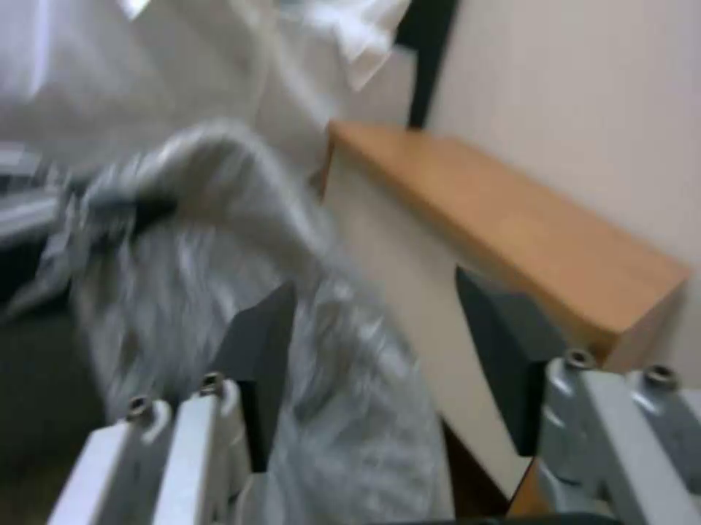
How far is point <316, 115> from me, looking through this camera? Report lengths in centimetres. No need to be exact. 58 cm, roughly.
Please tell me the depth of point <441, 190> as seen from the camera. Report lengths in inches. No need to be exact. Maybe 16 in.
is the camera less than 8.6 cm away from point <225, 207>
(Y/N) N
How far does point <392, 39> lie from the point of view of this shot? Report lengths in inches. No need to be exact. Point <392, 39> sits about 27 in away.
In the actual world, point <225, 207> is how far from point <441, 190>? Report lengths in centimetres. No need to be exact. Looks like 27 cm.
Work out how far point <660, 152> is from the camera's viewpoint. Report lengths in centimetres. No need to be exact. I'd say 50 cm.
